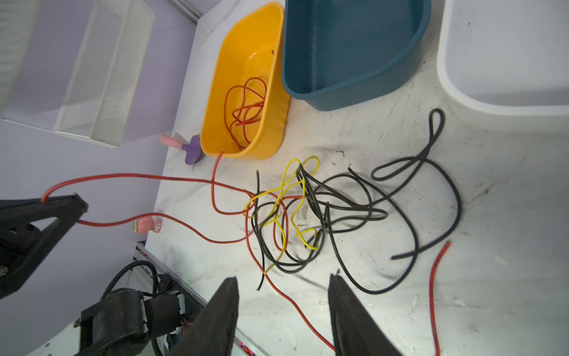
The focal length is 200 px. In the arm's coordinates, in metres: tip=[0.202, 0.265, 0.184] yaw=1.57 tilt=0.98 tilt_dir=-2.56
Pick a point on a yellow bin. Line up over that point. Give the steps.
Yellow bin: pixel (253, 40)
Spot straight below the gripper: (376, 258)
Offset right in the image ≈ -0.165 m
Offset up in the image ≈ 0.368 m
Image right, in the arm's axes = (cos(yaw), sin(yaw)) = (cos(1.57), sin(1.57)) = (0.001, 1.000)
Image up, in the arm's axes = (-sin(yaw), cos(yaw)) = (-1.000, 0.001)
Move = offset right × image right + offset up × image up = -0.165 × (0.001, 1.000) + 0.368 × (-1.000, 0.001) = (-0.368, -0.165) m
New position = tip + move = (0.202, 0.265) + (-0.368, -0.165) = (-0.166, 0.100) m
Length of the move = √((-0.368)² + (-0.165)²) = 0.403 m
Already lined up (within 0.02 m)? 0.403 ≥ 0.02, so no
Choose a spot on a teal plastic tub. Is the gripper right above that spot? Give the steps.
Teal plastic tub: pixel (352, 45)
Spot straight below the gripper: (376, 258)
Offset right in the image ≈ 0.007 m (measured in the arm's xy plane; from this camera angle, the point appears left of the landing spot)
Offset up in the image ≈ 0.265 m
Image right, in the arm's axes = (cos(yaw), sin(yaw)) = (cos(1.57), sin(1.57)) = (0.001, 1.000)
Image up, in the arm's axes = (-sin(yaw), cos(yaw)) = (-1.000, 0.001)
Move = offset right × image right + offset up × image up = 0.007 × (0.001, 1.000) + 0.265 × (-1.000, 0.001) = (-0.265, 0.007) m
New position = tip + move = (0.202, 0.265) + (-0.265, 0.007) = (-0.063, 0.272) m
Length of the move = √((-0.265)² + 0.007²) = 0.265 m
Lined up (within 0.02 m)? 0.265 ≥ 0.02, so no
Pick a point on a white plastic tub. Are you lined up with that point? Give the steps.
White plastic tub: pixel (502, 60)
Spot straight below the gripper: (376, 258)
Offset right in the image ≈ 0.134 m
Offset up in the image ≈ 0.167 m
Image right, in the arm's axes = (cos(yaw), sin(yaw)) = (cos(1.57), sin(1.57)) = (0.001, 1.000)
Image up, in the arm's axes = (-sin(yaw), cos(yaw)) = (-1.000, 0.001)
Move = offset right × image right + offset up × image up = 0.134 × (0.001, 1.000) + 0.167 × (-1.000, 0.001) = (-0.167, 0.134) m
New position = tip + move = (0.202, 0.265) + (-0.167, 0.134) = (0.035, 0.399) m
Length of the move = √((-0.167)² + 0.134²) = 0.214 m
Lined up (within 0.02 m)? 0.214 ≥ 0.02, so no
